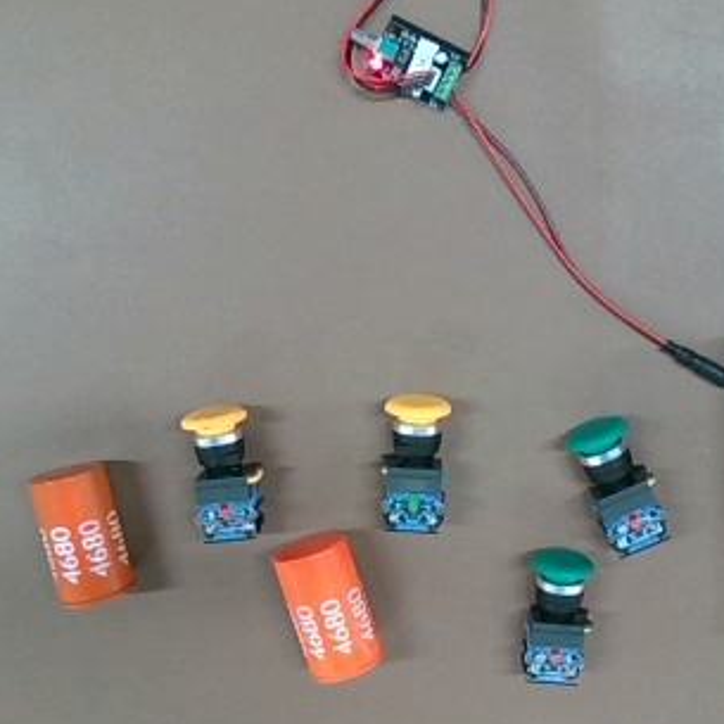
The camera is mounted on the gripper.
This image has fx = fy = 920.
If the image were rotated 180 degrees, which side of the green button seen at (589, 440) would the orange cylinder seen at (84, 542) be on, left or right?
right
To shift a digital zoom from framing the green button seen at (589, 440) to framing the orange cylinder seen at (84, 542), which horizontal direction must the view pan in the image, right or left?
left
